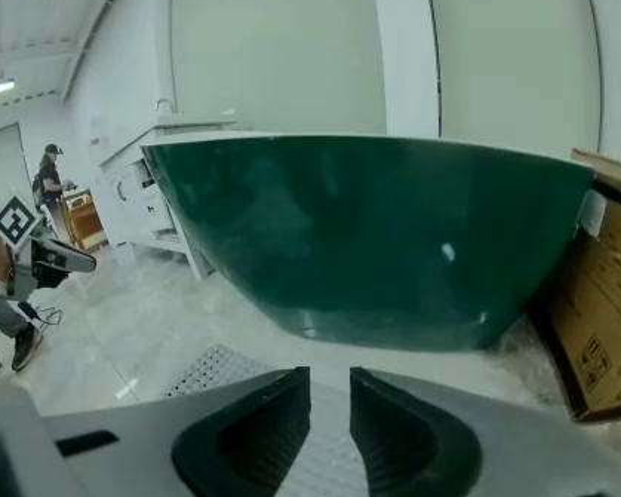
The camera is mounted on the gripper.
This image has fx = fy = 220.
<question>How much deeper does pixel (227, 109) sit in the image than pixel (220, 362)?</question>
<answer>around 72.1 cm</answer>
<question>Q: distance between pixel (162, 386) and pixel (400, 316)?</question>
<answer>around 72.2 cm</answer>
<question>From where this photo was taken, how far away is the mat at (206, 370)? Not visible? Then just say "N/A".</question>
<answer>around 59.6 cm</answer>
